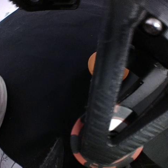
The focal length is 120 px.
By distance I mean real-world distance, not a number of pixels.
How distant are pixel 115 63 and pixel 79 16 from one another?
196mm

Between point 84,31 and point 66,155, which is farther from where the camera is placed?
point 84,31

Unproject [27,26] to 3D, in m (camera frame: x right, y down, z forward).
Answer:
(-0.105, -0.104, 0.186)

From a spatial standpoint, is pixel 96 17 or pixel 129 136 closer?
pixel 129 136

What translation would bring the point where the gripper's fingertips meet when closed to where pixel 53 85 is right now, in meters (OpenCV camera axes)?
(-0.040, -0.049, 0.031)

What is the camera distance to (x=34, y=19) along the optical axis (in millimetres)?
199

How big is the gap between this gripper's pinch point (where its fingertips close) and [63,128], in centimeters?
2.9

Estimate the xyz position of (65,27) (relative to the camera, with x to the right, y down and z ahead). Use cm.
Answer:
(-3.2, -9.1, 17.6)

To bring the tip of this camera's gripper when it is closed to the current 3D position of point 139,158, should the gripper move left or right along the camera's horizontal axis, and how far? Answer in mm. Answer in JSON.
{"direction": "right", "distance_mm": 26}

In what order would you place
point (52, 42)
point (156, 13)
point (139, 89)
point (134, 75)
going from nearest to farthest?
point (156, 13) → point (139, 89) → point (134, 75) → point (52, 42)

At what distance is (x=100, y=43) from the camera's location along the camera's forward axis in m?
0.037

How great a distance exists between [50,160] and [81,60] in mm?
110

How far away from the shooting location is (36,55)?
0.149m

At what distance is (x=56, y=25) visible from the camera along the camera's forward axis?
0.180 m

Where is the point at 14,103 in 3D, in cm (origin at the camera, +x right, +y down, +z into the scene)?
(-7.7, 2.2, 11.6)

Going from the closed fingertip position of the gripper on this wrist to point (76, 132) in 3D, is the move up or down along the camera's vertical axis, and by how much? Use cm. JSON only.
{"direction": "up", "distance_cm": 2.7}

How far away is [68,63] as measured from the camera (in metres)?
0.139

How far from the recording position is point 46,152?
0.068 meters

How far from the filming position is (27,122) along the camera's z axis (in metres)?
0.107

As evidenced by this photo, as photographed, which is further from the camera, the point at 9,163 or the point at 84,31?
the point at 84,31

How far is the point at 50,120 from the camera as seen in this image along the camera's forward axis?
10.7cm

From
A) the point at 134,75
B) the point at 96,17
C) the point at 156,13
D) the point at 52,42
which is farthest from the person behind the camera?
the point at 96,17

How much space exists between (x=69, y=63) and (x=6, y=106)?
8.9 centimetres

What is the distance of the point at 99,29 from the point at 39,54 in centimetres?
9.7

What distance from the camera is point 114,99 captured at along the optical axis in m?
0.040

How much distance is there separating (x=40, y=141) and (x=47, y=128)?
15 mm

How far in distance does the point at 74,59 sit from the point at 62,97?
5.1 cm
